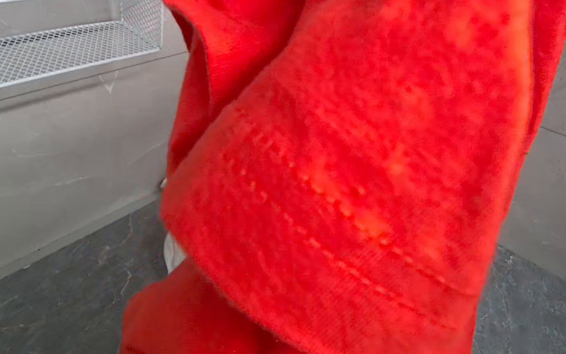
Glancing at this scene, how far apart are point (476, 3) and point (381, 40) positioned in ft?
0.053

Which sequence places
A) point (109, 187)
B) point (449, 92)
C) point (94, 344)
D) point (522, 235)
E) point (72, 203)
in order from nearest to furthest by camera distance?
point (449, 92)
point (94, 344)
point (72, 203)
point (109, 187)
point (522, 235)

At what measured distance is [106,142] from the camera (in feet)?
2.123

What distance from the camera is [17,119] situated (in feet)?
1.714

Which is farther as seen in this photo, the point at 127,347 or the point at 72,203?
the point at 72,203

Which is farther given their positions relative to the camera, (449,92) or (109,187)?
(109,187)

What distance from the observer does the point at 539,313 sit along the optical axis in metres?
0.632

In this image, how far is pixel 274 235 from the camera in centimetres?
7.4

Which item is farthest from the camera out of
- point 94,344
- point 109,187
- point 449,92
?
point 109,187

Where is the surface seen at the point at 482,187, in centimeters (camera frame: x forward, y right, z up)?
(7.4, 3.3, -0.1)

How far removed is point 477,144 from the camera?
7.2cm

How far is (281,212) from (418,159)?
0.99 inches

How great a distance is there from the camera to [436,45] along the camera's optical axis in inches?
2.74

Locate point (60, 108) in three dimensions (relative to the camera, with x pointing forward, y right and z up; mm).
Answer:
(563, -331, 94)

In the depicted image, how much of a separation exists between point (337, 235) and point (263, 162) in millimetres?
18

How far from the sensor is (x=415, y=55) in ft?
0.229

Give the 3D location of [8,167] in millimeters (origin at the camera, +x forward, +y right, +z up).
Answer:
(540, -390, 13)

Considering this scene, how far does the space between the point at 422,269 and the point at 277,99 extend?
3.8 cm

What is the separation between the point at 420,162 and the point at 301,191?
0.021m

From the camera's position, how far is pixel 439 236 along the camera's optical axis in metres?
0.076

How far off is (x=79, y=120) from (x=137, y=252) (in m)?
0.210

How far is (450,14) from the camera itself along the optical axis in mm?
69

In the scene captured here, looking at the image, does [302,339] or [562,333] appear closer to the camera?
[302,339]
